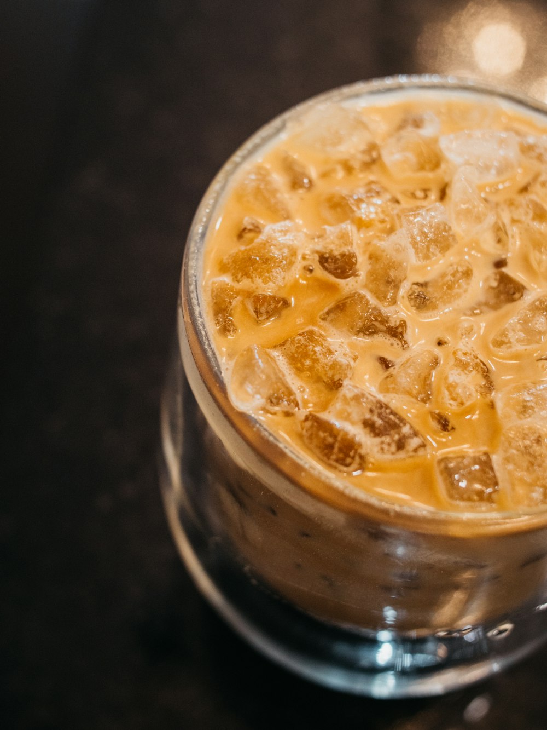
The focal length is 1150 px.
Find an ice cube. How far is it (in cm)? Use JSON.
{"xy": [376, 424], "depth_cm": 19.6}
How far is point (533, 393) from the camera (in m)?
0.20
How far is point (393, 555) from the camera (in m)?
0.20
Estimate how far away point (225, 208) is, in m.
0.22
